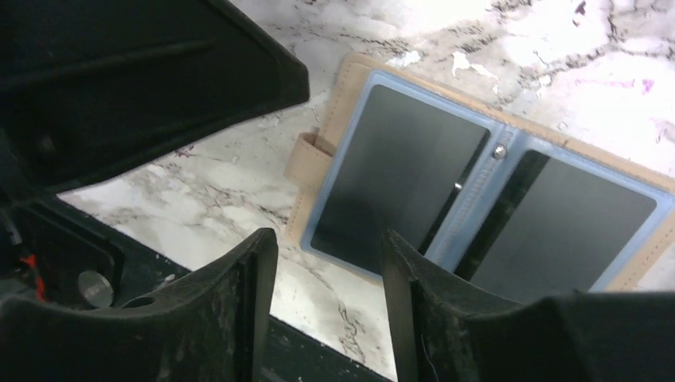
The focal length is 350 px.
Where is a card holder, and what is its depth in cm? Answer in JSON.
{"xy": [465, 196], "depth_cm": 15.5}
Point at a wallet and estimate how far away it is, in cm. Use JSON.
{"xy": [317, 143], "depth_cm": 17.2}
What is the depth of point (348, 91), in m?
0.163
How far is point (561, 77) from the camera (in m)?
0.140
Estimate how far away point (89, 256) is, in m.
0.238
